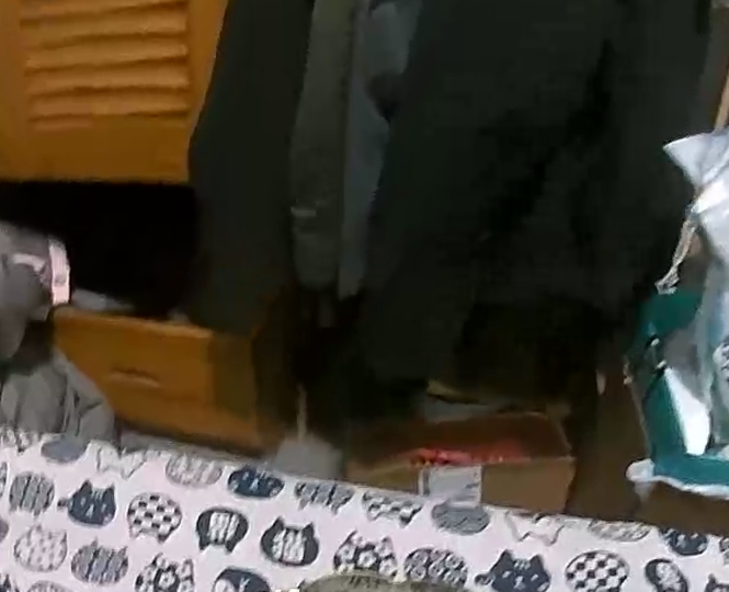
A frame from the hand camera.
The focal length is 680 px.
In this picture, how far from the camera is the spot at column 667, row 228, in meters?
0.61m from the camera.
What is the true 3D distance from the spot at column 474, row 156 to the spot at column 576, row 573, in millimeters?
I'd say 332mm.
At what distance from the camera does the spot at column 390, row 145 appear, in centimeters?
Its depth is about 57cm.
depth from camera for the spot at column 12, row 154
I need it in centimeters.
79cm or so.
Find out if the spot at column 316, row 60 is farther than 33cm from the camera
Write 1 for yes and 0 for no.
1
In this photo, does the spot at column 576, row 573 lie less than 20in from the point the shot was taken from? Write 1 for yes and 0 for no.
1
